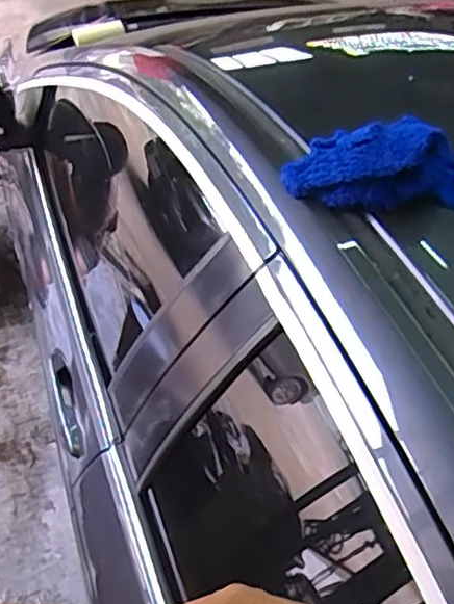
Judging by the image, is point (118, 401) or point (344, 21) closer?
point (118, 401)

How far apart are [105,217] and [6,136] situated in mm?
590

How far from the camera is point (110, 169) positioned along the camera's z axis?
2.036 m

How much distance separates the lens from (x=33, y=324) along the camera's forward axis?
2388mm

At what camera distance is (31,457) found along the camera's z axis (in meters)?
2.056

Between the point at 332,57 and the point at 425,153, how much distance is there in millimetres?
746

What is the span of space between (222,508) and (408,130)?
1.513 meters

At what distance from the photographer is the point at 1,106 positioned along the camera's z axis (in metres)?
1.620

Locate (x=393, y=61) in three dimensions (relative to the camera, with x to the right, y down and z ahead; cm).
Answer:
(34.5, -49.8, 134.5)

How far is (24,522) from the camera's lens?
1884 mm

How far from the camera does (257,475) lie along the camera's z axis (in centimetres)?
193.8

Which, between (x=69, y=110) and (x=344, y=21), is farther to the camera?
(x=69, y=110)

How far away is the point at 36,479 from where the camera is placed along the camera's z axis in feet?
6.520

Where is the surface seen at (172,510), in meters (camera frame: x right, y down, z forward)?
(-0.175, 0.669, 1.978)

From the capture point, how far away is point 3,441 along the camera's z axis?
208.7cm

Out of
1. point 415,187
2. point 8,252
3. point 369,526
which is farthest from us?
point 8,252

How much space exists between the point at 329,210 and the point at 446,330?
0.633ft

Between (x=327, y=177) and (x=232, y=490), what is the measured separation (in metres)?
1.463

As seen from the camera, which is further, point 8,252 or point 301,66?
point 8,252

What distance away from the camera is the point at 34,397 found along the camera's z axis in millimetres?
2197

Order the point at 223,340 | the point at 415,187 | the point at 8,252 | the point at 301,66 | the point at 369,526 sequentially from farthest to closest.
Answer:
the point at 8,252
the point at 369,526
the point at 301,66
the point at 223,340
the point at 415,187

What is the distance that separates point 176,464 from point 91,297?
1.104m

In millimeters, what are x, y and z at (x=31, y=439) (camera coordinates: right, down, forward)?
(-655, 462, 2091)
